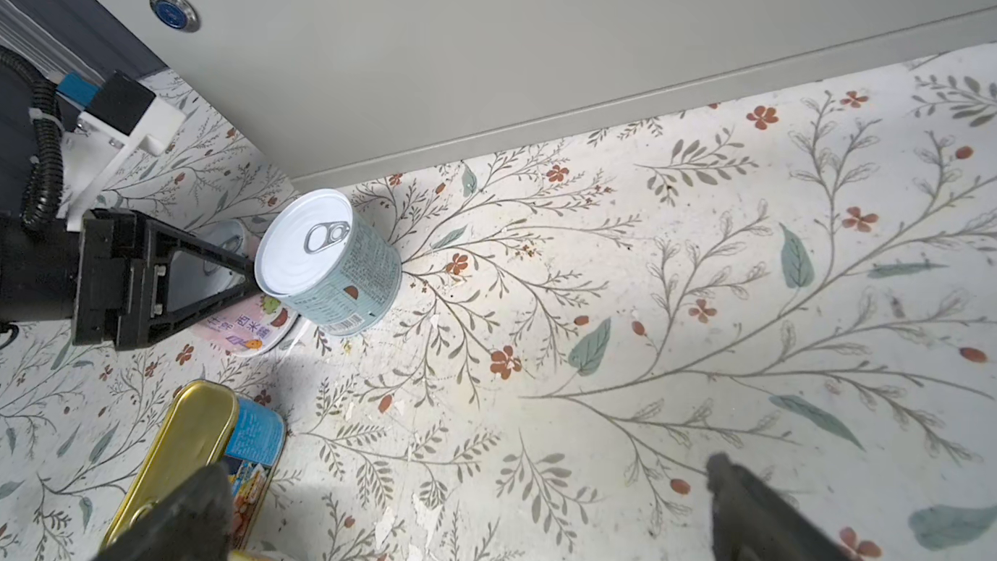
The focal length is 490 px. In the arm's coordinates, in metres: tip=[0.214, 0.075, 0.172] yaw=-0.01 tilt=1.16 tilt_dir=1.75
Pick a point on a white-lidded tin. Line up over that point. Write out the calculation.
White-lidded tin: pixel (328, 266)
Spot straight below the gripper: (614, 559)
Offset right in the picture ≈ -0.134 m
Offset up in the picture ≈ 0.139 m
Picture right, in the arm's axes = (cos(yaw), sin(yaw)) = (cos(-0.01), sin(-0.01)) = (1.000, -0.010)
Picture up, in the arm's axes = (-sin(yaw), cos(yaw)) = (0.010, 1.000)
Move = offset right × picture right + offset up × picture up = -0.134 × (1.000, -0.010) + 0.139 × (0.010, 1.000) = (-0.133, 0.140) m
Target = tip + move = (0.214, 0.075) + (-0.133, 0.140) = (0.081, 0.215) m
Distance to move = √((-0.133)² + 0.140²) = 0.193 m
Lined up already (within 0.02 m)? 0.193 ≥ 0.02, so no
